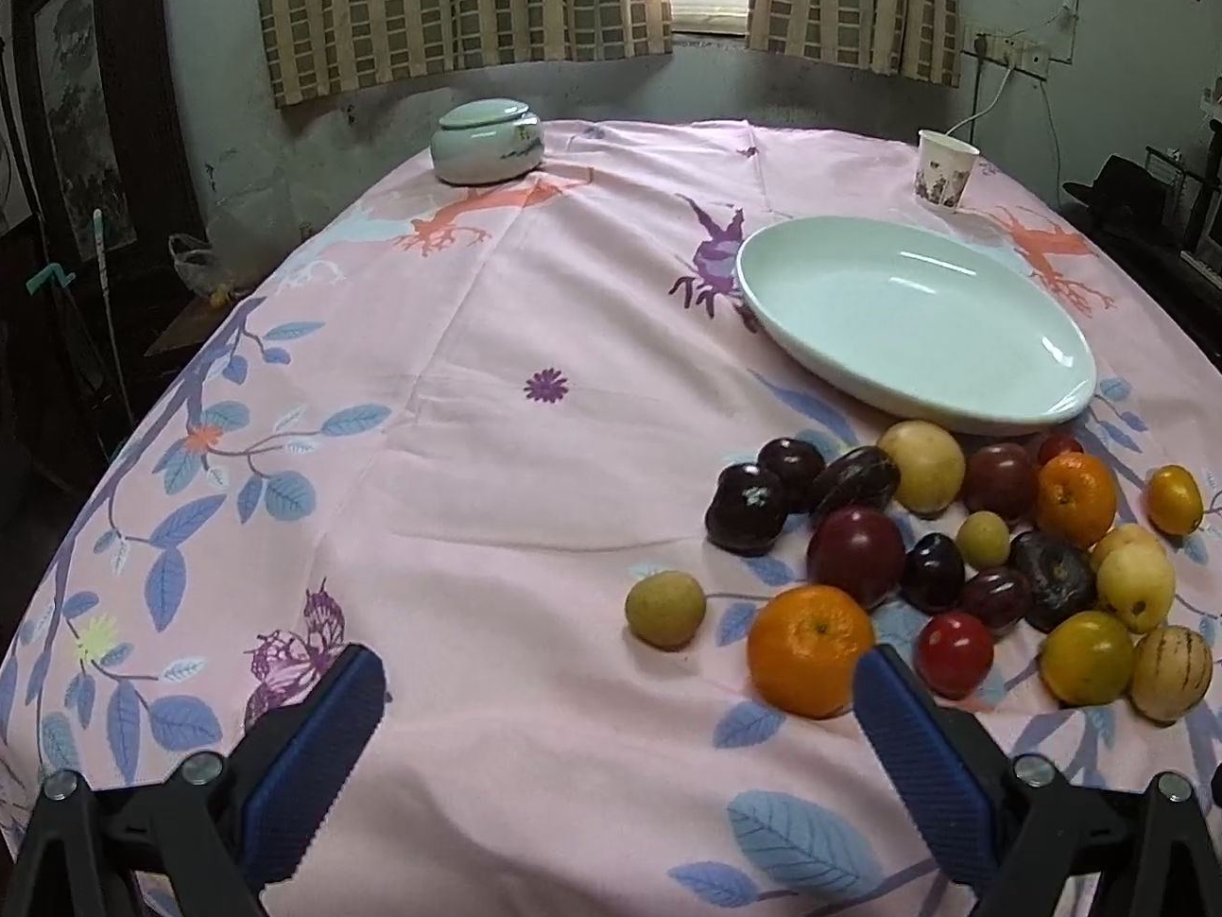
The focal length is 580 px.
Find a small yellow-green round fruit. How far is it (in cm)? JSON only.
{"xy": [665, 605], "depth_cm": 20.0}
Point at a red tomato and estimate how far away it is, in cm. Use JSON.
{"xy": [955, 648], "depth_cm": 17.3}
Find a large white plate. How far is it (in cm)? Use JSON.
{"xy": [907, 319], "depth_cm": 35.2}
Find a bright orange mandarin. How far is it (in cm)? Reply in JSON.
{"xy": [807, 643], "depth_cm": 17.3}
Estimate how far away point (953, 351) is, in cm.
32.7
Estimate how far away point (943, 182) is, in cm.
49.5
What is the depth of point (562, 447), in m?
0.282
